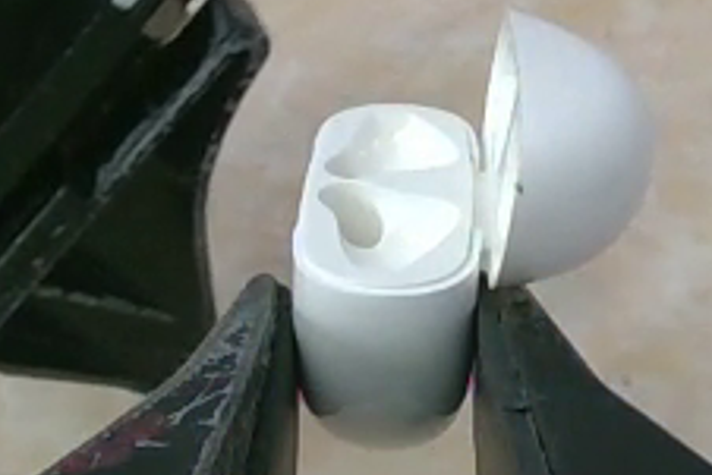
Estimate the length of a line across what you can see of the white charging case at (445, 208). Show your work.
Physical size ≈ 4.7 cm
Edge pixels: (303, 365), (591, 48)
Size in the image = √((591 - 303)² + (365 - 48)²) = 428 px
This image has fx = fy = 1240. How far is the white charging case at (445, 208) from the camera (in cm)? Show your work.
Distance = focal length × physical size / size in the image = 1240 × 4.7 / 428 = 13.6 cm
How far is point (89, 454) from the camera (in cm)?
9.2
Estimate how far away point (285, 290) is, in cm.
13.9
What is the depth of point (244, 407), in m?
0.102
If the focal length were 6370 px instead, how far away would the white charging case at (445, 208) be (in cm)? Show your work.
Distance = focal length × physical size / size in the image = 6370 × 4.7 / 428 = 70.0 cm
